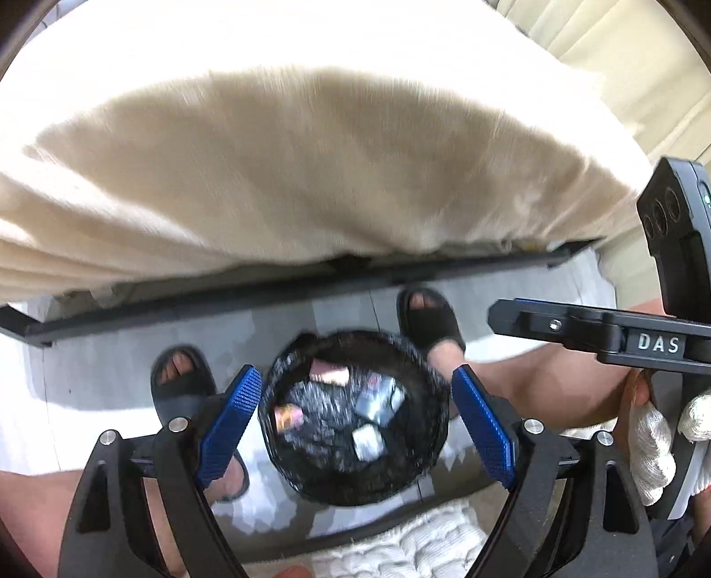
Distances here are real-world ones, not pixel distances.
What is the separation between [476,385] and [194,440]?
0.328 ft

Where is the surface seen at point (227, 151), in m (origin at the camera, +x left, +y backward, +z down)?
(0.056, -0.102, -0.060)

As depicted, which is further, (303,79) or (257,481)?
(257,481)

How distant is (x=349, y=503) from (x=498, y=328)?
0.961 feet

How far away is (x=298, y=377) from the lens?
0.45 meters

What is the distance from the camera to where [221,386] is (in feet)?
1.41

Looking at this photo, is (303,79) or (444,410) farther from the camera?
(444,410)

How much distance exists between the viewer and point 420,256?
62.9cm

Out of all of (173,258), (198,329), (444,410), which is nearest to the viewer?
(173,258)

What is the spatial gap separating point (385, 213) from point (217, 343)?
1.339 feet

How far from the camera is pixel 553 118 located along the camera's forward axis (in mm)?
129

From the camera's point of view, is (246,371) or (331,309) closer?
(246,371)

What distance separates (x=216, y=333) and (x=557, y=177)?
54.0 centimetres

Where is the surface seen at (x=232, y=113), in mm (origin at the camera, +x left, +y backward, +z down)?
(49, -87, -70)

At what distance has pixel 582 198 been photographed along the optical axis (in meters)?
0.22

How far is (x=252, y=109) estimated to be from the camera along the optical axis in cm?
8.8

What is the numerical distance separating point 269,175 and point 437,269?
0.48m

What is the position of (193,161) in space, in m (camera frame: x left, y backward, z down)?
(0.072, -0.099, -0.057)

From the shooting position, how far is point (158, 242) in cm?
12.9

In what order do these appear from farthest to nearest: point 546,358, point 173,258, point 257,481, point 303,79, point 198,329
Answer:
point 198,329, point 257,481, point 546,358, point 173,258, point 303,79

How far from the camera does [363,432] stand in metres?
0.42

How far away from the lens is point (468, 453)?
0.49 meters

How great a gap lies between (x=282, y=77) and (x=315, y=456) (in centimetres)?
48.8
